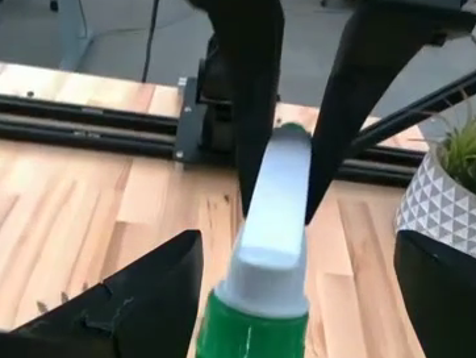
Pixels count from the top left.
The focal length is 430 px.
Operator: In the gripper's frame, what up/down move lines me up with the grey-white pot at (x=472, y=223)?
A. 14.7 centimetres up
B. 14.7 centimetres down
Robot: B
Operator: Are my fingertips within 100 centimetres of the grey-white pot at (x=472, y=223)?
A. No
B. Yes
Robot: B
